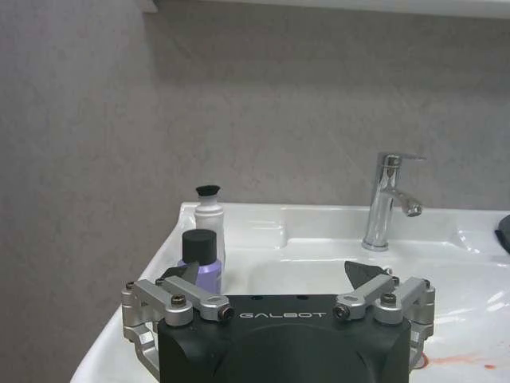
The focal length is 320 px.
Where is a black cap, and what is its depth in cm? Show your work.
Location: (199, 241)
Endpoints: (182, 247), (216, 247)
Size in pixels = 216 - 182 = 34 px
Actual size ≈ 3.2 cm
Distance from the camera = focal length · actual size / size in pixels = 320 · 3.2 / 34 = 30.1 cm
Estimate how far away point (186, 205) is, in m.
0.642
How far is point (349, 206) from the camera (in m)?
0.674
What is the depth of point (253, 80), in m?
0.617
